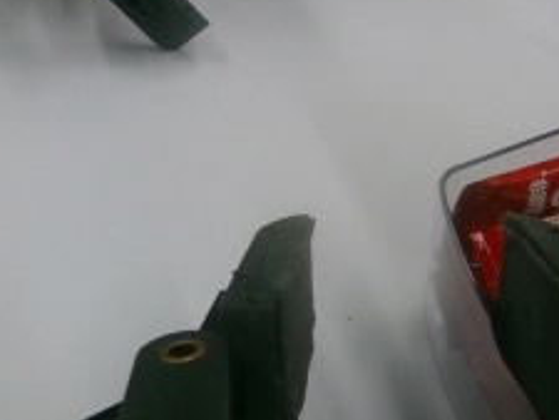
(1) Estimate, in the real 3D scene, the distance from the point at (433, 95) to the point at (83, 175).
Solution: 15 cm
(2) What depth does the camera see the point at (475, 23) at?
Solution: 30 cm
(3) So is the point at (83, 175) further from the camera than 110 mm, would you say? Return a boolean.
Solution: true
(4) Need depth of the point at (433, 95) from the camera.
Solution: 25 cm
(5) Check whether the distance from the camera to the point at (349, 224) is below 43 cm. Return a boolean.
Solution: true
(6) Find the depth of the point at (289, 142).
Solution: 22 cm
